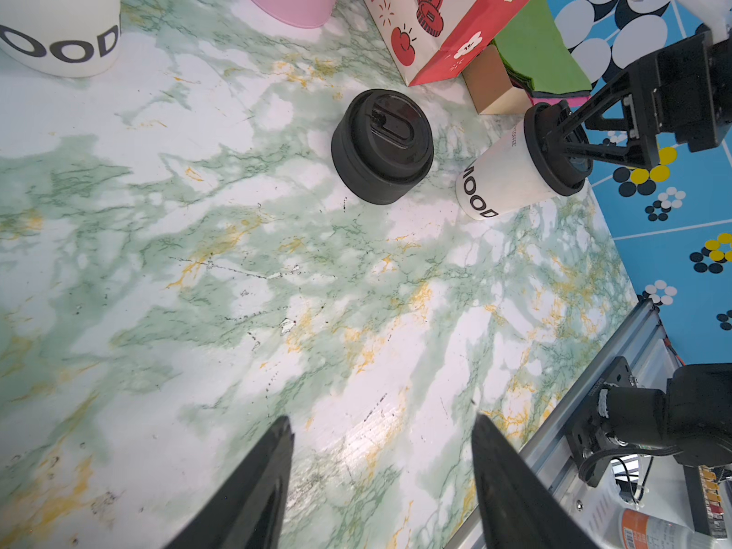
Relative to my fingertips, how far to the side is the black lid at (381, 140)? (Unit: mm) Answer: Right by 4mm
Is the white paper cup at (61, 37) to the gripper's left or to its right? Answer: Left
how far till the fingertips are even with the white paper cup at (61, 37)
(Unit: mm) Answer: 140mm
Along the line the hand is pointing, how far ahead of the fingertips does the black lid at (381, 140) lie? (Unit: mm) Answer: 205mm
